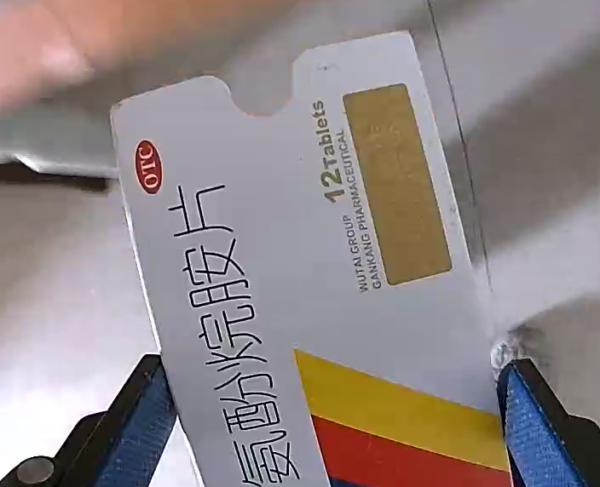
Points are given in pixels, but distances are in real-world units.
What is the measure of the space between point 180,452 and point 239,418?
945 mm

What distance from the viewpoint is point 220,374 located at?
0.12 metres

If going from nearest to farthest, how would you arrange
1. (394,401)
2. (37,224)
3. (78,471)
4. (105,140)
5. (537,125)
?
(78,471), (394,401), (105,140), (537,125), (37,224)

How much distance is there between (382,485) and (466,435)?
22 millimetres

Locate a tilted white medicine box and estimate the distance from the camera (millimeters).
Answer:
(331, 329), 112 millimeters

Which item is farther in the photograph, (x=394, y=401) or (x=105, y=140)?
(x=105, y=140)

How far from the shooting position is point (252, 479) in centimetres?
11.3

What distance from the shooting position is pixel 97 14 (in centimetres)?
15.9

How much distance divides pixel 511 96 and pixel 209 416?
79.1 cm

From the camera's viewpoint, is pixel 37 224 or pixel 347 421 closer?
pixel 347 421

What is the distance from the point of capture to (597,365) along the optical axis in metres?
0.74

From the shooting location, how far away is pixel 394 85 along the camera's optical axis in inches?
4.52

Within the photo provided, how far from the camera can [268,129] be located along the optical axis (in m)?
0.12

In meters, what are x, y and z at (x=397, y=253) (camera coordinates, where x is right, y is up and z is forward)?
(0.021, -0.002, 0.113)

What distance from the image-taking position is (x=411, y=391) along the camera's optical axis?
11.0 cm

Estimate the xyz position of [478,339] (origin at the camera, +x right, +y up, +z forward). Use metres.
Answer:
(0.039, -0.022, 0.111)

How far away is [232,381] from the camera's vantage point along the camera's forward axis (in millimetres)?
114

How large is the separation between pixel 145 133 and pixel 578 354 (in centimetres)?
81.9
